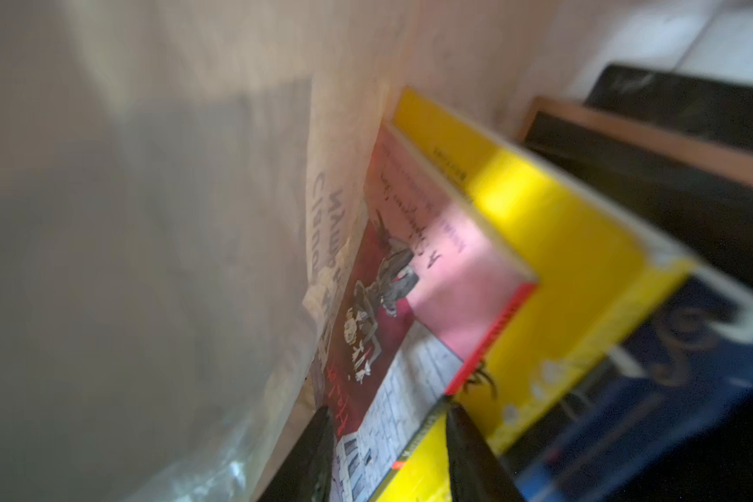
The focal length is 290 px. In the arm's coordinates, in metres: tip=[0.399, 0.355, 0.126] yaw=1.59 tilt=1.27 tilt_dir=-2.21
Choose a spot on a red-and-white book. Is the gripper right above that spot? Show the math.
Red-and-white book: pixel (380, 363)
Going straight down, the gripper lands at: (430, 419)
Error right in the picture ≈ -0.035 m
Error up in the picture ≈ 0.012 m
Picture right, in the arm's axes = (cos(yaw), sin(yaw)) = (cos(1.59), sin(1.59)) = (-0.019, 1.000)
Picture up, in the arm's axes = (-sin(yaw), cos(yaw)) = (-1.000, -0.019)
Move = error right * picture right + error up * picture up = -0.035 * (-0.019, 1.000) + 0.012 * (-1.000, -0.019) = (-0.011, -0.035) m
Goal = tip + move = (0.399, 0.355) + (-0.011, -0.035) = (0.388, 0.320) m
Length of the move = sqrt((-0.011)^2 + (-0.035)^2) = 0.037 m
Lined up (within 0.02 m)? 0.037 >= 0.02, so no
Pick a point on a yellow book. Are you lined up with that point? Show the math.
Yellow book: pixel (561, 272)
Going straight down, the gripper lands at: (430, 419)
Error right in the picture ≈ 0.046 m
Error up in the picture ≈ 0.042 m
Picture right, in the arm's axes = (cos(yaw), sin(yaw)) = (cos(1.59), sin(1.59)) = (-0.019, 1.000)
Picture up, in the arm's axes = (-sin(yaw), cos(yaw)) = (-1.000, -0.019)
Move = error right * picture right + error up * picture up = 0.046 * (-0.019, 1.000) + 0.042 * (-1.000, -0.019) = (-0.043, 0.045) m
Goal = tip + move = (0.399, 0.355) + (-0.043, 0.045) = (0.356, 0.400) m
Length of the move = sqrt((-0.043)^2 + 0.045^2) = 0.062 m
Lined up (within 0.02 m)? 0.062 >= 0.02, so no
